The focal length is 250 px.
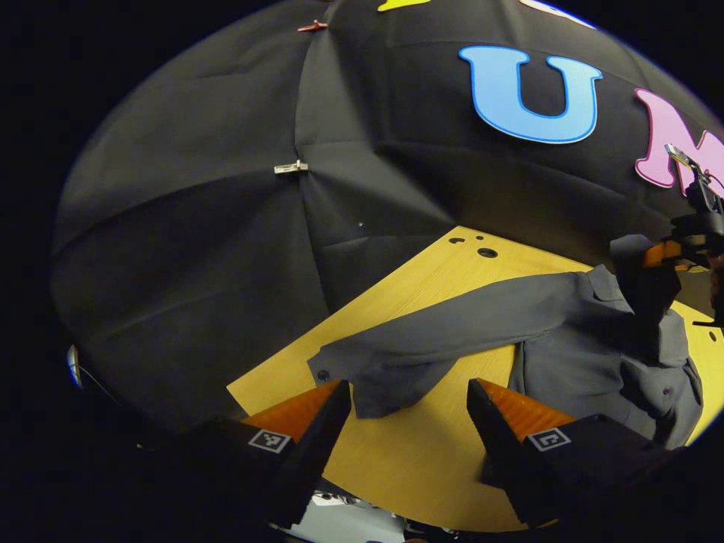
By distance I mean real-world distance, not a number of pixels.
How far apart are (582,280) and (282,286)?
0.817 meters

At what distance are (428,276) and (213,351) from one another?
2.177 feet

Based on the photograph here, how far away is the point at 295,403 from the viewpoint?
0.364ft

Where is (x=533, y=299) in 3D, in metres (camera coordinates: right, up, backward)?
(0.328, -0.061, -0.378)

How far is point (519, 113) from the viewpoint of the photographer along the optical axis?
331 mm

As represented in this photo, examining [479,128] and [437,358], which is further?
[479,128]

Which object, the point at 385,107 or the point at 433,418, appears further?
the point at 385,107

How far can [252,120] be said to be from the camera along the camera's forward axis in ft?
1.541

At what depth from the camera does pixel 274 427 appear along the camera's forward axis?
8.4 centimetres

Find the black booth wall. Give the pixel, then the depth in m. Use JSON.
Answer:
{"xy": [226, 226], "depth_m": 0.550}

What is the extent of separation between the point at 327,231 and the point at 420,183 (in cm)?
32.2

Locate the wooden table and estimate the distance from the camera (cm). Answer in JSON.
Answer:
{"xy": [415, 453], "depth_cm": 18.1}

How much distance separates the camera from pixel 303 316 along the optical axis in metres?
0.765

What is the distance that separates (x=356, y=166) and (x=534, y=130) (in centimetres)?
49.4

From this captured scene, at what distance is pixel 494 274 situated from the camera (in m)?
0.471

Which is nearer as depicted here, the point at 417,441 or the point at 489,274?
the point at 417,441

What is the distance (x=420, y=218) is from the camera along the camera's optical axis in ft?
2.363

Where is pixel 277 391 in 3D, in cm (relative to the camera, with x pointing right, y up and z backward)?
(-12.2, -17.7, -27.3)

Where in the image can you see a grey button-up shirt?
[604,354]

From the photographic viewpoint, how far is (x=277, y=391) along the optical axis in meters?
0.274
